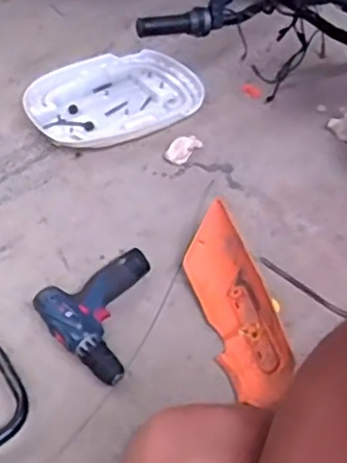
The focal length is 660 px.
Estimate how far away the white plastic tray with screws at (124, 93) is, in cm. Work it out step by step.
Edge pixels: (32, 123), (195, 74)
Actual span: about 36.1 cm
Apparent span = sqrt((195 - 32)^2 + (123 - 74)^2) = 170 px
Distance from the camera = focal length * actual span / apparent span = 660 * 36.1 / 170 = 140.2 cm
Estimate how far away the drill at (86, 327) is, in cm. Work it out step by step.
Edge pixels: (36, 310), (148, 260)
Actual span: about 18.6 cm
Apparent span = sqrt((148 - 36)^2 + (310 - 260)^2) = 123 px
Distance from the camera = focal length * actual span / apparent span = 660 * 18.6 / 123 = 99.8 cm
